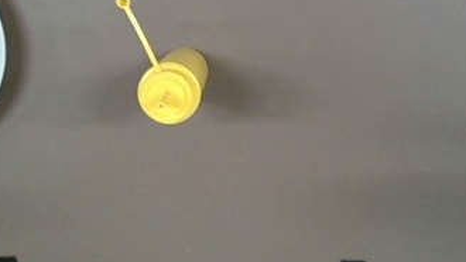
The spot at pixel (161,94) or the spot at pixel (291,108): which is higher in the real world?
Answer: the spot at pixel (161,94)
